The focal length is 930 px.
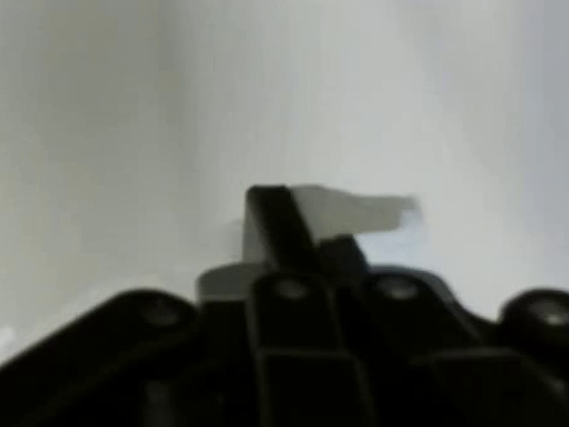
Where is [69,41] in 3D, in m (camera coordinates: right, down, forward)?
(-0.051, -0.041, 0.214)

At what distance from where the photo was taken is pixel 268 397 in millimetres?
99

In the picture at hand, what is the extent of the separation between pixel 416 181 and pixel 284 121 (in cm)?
4.3

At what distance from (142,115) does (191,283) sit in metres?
0.05

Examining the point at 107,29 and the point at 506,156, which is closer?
the point at 107,29

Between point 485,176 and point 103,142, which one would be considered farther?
point 485,176

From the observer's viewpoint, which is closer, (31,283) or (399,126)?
(31,283)

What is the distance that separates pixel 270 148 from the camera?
0.24 meters

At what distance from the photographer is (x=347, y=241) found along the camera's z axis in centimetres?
15.2

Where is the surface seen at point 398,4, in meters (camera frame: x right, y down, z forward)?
(0.029, -0.054, 0.244)

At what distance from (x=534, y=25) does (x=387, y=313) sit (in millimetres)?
156

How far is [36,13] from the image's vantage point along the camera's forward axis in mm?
209

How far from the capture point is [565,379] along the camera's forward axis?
12.1 centimetres

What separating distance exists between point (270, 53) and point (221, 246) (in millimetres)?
52

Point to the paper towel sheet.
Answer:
(371,212)

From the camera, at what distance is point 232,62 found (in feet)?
0.76

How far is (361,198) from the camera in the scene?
254mm

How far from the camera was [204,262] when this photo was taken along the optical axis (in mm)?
244
